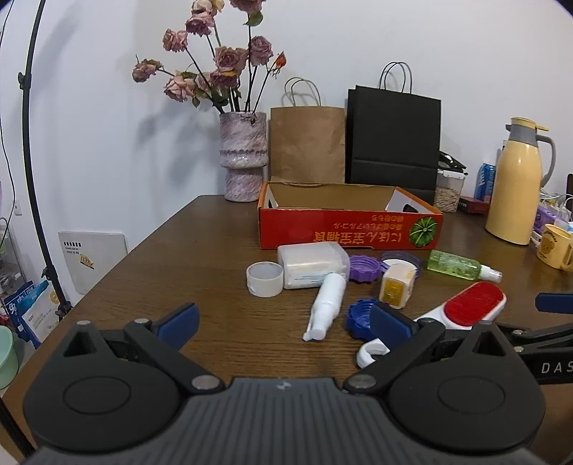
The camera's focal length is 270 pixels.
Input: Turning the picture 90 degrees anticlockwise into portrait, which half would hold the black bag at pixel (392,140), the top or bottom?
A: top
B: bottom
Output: A
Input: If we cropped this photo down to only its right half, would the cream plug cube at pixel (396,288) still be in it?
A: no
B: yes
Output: B
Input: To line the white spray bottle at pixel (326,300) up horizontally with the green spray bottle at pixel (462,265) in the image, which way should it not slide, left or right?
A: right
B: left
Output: B
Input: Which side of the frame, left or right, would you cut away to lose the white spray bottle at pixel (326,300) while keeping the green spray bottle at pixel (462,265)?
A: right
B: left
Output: B
